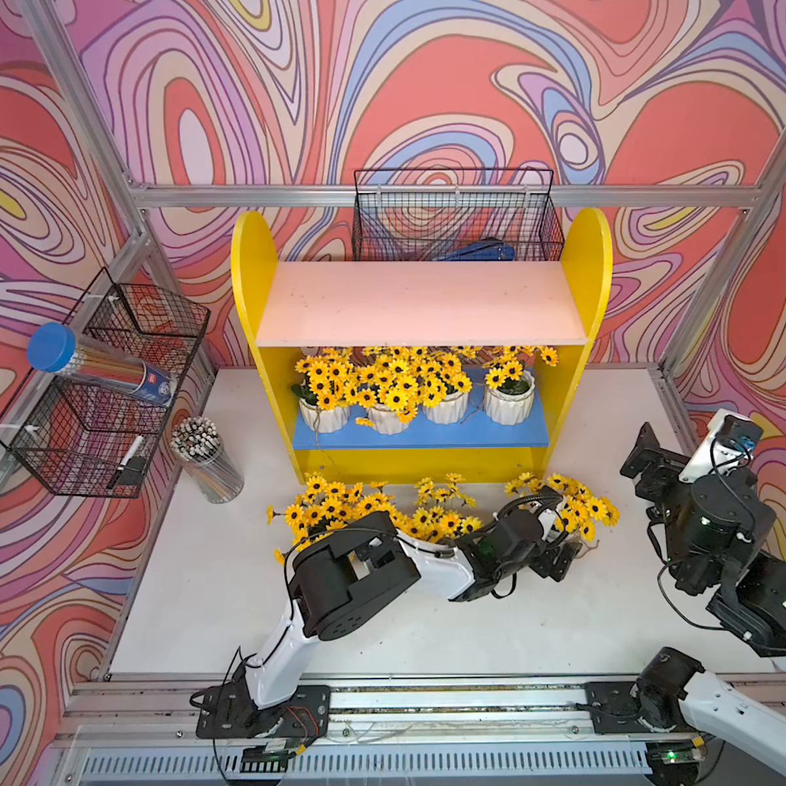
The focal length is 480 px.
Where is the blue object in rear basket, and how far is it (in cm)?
(490, 250), 90.4 cm
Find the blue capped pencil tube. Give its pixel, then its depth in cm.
(54, 348), 63.4 cm
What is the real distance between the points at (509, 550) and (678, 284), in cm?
77.2
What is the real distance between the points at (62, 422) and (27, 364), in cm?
11.0
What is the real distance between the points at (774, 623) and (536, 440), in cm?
50.8
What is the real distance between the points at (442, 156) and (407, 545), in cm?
71.2
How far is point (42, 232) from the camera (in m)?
0.717
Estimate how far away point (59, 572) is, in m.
0.747
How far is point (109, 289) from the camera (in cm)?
80.9
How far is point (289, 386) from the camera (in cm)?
85.2
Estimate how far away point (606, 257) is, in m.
0.644
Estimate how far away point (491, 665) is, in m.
0.795
